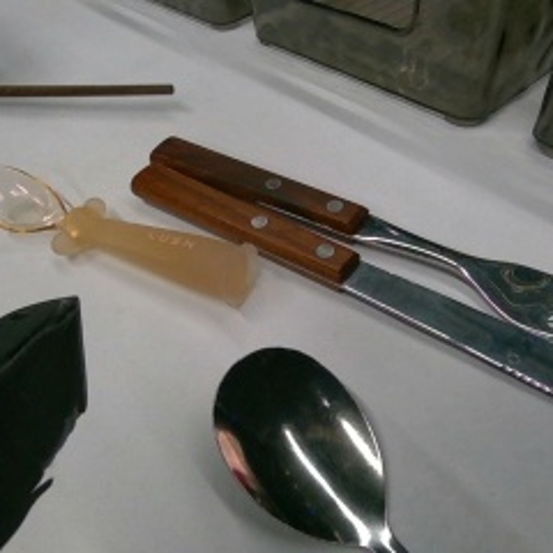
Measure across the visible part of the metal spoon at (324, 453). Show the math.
Real span ~ 3.3 cm
Endpoints: (258, 501), (368, 422)
Span in pixels = sqrt((368 - 258)**2 + (501 - 422)**2) = 135 px
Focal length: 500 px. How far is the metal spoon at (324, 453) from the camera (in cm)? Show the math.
Depth = focal length * real span / span in pixels = 500 * 3.3 / 135 = 12.2 cm
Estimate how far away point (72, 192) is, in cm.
21.6
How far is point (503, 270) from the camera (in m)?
0.156
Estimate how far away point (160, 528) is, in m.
0.122
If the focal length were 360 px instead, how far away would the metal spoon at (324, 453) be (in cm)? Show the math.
Depth = focal length * real span / span in pixels = 360 * 3.3 / 135 = 8.8 cm
